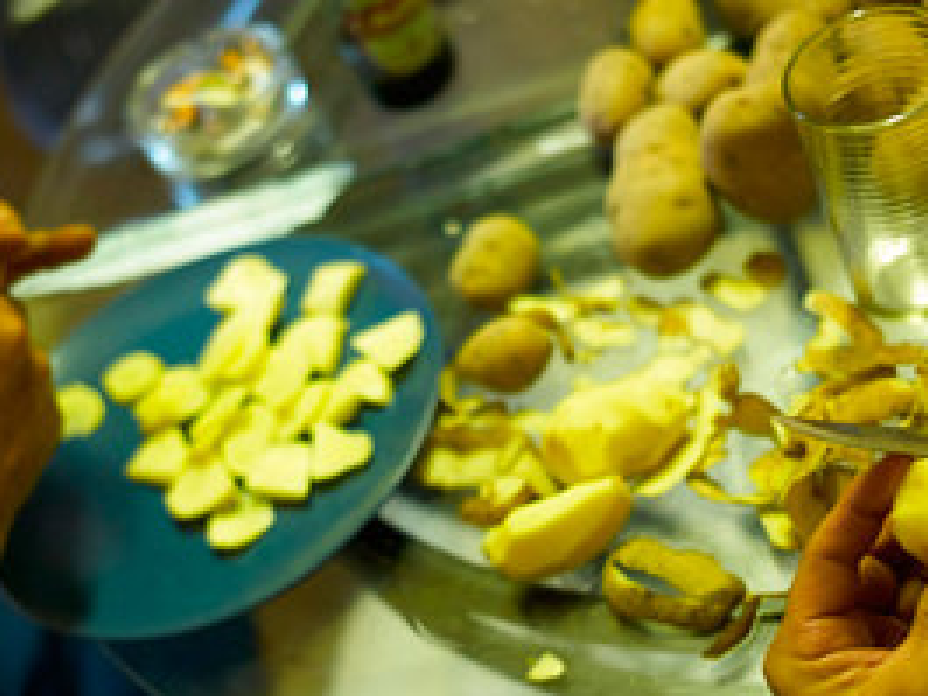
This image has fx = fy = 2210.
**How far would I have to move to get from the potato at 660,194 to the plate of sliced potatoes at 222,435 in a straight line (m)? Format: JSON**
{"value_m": 0.244}

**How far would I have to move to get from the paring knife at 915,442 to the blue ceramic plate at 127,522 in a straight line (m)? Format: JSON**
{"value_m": 0.399}

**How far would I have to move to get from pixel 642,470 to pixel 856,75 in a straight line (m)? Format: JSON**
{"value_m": 0.200}

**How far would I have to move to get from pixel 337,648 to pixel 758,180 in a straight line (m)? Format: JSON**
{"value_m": 0.298}

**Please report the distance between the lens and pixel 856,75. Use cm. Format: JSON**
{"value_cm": 98.6}

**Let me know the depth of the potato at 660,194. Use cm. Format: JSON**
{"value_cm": 107.1}

